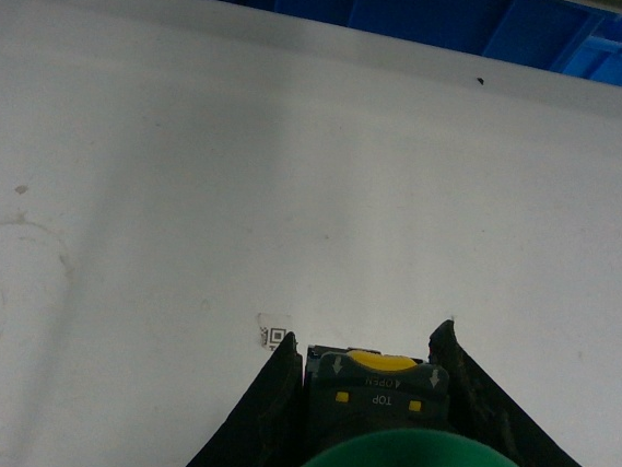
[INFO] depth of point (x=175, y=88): 0.28 m
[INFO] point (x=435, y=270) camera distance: 0.25 m
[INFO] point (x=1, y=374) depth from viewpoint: 0.20 m
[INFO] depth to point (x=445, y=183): 0.27 m
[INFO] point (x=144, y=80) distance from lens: 0.28 m
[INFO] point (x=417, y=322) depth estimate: 0.23 m
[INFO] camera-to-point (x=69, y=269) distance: 0.22 m
